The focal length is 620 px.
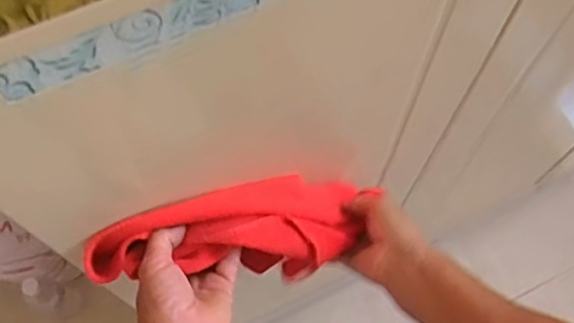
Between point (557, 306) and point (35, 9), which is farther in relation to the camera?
point (557, 306)

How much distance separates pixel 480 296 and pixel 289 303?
95.1cm

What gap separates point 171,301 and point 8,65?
221 mm

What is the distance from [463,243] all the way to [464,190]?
0.423ft

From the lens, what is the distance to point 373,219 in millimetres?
562

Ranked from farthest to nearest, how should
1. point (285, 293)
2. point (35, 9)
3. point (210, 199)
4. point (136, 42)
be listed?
1. point (285, 293)
2. point (210, 199)
3. point (136, 42)
4. point (35, 9)

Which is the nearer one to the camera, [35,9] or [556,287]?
[35,9]

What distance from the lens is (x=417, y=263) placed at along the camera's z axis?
504mm

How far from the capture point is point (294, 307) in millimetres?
1370

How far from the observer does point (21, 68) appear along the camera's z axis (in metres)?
0.277

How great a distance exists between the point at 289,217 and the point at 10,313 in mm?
1198

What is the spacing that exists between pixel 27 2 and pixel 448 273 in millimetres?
362

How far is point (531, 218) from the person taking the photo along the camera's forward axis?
1421 mm

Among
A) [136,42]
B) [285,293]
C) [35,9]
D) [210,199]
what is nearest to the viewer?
[35,9]

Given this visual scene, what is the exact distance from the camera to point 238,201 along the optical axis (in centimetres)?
50.4

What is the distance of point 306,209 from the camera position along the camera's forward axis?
21.81 inches

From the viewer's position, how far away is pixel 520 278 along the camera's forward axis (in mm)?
1429

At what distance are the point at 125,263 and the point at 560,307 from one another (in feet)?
4.006

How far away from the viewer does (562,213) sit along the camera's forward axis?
141.6 cm

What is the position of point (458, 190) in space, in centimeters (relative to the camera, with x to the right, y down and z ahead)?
(39.6, 6.7, 141.8)

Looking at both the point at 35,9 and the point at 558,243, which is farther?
the point at 558,243

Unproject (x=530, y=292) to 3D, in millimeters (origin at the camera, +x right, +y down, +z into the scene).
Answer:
(562, 303, 1422)

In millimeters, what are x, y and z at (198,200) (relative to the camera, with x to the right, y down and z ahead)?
(-71, 31, 494)
